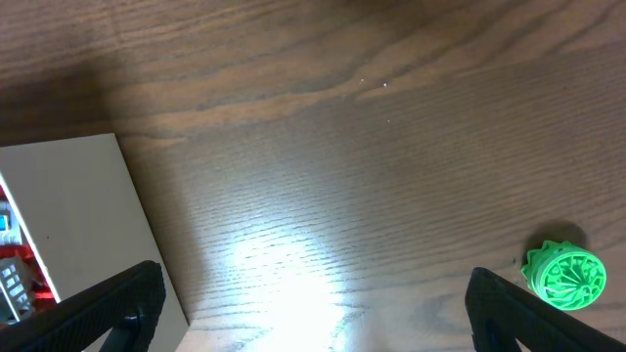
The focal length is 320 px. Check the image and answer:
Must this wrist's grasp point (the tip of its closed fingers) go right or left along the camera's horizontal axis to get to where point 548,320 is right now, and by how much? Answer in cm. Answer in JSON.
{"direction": "right", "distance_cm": 4.9}

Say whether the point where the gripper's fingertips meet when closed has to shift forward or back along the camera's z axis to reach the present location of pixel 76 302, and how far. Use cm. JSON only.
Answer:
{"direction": "back", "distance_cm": 2.5}

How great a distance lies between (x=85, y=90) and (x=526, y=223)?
375 millimetres

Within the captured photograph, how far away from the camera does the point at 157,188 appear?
26.6cm

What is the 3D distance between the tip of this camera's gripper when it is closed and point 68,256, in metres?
0.17

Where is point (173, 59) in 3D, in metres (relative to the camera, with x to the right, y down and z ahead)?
(-0.106, -0.089, 0.244)

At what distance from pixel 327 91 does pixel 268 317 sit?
0.20 metres

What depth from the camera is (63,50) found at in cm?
24.5

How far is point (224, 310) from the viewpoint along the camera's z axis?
28.7 centimetres

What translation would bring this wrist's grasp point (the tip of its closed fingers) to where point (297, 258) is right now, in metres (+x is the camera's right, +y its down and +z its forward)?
(-0.010, 0.038, 0.179)

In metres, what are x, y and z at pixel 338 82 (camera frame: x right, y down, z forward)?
(0.022, -0.071, 0.244)

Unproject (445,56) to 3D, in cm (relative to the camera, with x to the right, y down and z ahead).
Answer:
(10.2, -8.9, 23.7)

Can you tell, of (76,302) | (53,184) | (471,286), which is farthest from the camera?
(53,184)

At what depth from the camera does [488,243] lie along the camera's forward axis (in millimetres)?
265

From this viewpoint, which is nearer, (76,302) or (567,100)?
(76,302)

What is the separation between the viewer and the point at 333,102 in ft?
0.81

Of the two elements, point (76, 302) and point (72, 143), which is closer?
point (76, 302)

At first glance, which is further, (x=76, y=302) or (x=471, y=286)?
(x=471, y=286)

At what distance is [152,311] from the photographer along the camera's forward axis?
9.0 cm

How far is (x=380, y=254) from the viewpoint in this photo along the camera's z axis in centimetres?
27.1

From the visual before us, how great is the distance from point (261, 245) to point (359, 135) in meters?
0.12

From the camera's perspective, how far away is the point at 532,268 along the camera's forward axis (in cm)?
25.5

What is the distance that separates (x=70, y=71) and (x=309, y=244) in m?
0.24

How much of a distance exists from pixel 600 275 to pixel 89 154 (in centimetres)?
39.2

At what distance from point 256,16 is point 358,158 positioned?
0.13m

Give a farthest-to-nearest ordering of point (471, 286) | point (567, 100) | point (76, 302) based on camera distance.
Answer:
1. point (567, 100)
2. point (471, 286)
3. point (76, 302)

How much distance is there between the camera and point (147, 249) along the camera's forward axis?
0.855ft
